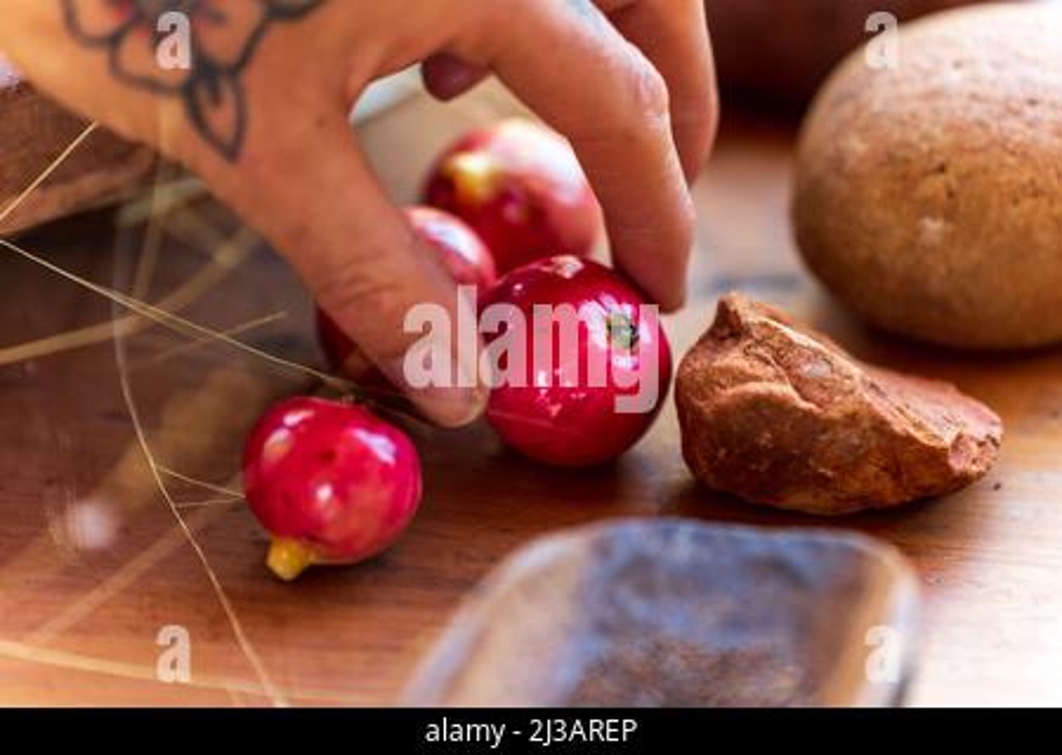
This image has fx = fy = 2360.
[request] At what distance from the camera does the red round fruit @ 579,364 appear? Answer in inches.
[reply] 17.1 inches
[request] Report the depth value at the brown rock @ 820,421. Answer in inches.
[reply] 16.8 inches
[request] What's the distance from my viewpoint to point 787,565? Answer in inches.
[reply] 16.0 inches
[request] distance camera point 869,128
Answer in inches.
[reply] 19.5 inches
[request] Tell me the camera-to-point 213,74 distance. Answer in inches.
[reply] 15.7 inches
